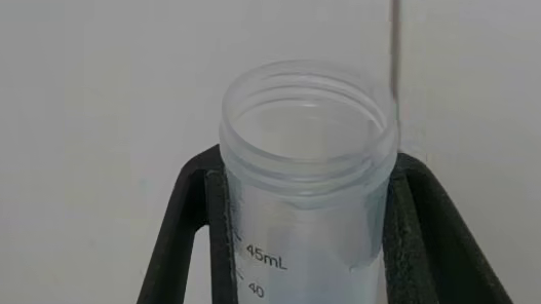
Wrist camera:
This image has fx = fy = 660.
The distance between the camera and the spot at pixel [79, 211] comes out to 31.9 centimetres.
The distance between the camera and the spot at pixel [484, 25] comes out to 29.0 centimetres.
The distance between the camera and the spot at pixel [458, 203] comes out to 34.2 centimetres.
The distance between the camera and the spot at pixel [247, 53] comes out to 28.5 centimetres.
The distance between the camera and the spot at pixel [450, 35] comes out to 29.0 centimetres.
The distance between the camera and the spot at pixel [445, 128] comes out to 31.6 centimetres.
